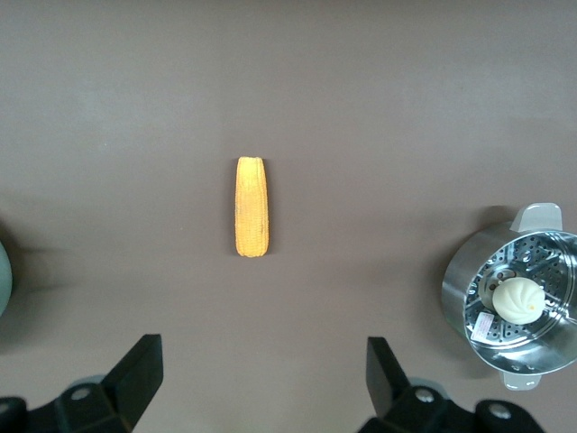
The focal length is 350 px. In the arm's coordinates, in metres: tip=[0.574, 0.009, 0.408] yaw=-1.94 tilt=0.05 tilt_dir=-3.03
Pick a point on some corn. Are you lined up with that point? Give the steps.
Corn: at (251, 205)
Going straight down, the gripper lands at: (275, 214)
Offset right in the image ~ -0.036 m
Offset up in the image ~ 0.020 m
Image right, in the arm's axes = (cos(yaw), sin(yaw)) = (cos(-1.94), sin(-1.94)) = (-0.361, -0.933)
Image up, in the arm's axes = (-sin(yaw), cos(yaw)) = (0.933, -0.361)
Move = offset right * image right + offset up * image up = -0.036 * (-0.361, -0.933) + 0.020 * (0.933, -0.361) = (0.032, 0.026) m
New position = tip + move = (0.574, 0.009) + (0.032, 0.026) = (0.606, 0.035) m
Distance to move = sqrt(0.032**2 + 0.026**2) = 0.041 m
Lined up (within 0.02 m)? 0.041 >= 0.02, so no
